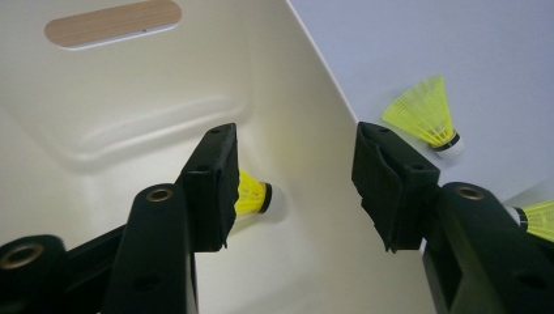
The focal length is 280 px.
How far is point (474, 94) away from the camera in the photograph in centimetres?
33.5

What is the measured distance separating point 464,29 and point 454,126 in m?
0.157

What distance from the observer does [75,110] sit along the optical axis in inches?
8.91

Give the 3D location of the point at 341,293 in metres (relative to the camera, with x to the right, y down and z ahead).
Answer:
(0.054, 0.114, 0.236)

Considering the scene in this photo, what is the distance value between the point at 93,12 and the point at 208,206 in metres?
0.173

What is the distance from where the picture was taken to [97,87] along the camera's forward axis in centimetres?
22.1

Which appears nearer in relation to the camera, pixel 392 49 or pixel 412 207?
pixel 412 207

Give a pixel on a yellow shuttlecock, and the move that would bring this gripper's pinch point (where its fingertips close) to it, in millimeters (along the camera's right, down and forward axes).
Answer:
(252, 194), offset (-24, 34, 116)

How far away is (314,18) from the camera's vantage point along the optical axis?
0.347 metres

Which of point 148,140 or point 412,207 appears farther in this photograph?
point 148,140

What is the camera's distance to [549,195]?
0.297 m

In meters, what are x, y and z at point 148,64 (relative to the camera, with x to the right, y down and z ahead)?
(-0.102, -0.074, 0.224)

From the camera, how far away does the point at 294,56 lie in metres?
0.161

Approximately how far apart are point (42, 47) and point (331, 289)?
0.894 feet

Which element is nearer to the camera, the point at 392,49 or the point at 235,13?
the point at 235,13

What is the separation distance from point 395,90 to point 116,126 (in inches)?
11.47

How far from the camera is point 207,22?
0.210 meters

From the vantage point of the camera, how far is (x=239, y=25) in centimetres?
21.1
